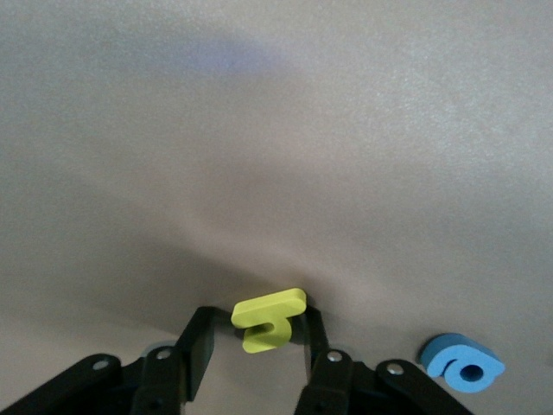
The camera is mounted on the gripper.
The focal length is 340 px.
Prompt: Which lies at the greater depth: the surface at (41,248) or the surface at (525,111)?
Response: The surface at (41,248).

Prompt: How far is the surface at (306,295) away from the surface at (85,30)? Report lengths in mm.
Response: 132 mm.

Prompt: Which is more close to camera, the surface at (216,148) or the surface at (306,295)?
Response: The surface at (216,148).

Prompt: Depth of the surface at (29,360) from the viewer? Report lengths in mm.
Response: 163 mm.

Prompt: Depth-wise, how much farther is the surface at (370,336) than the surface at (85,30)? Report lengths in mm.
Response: 42 mm.

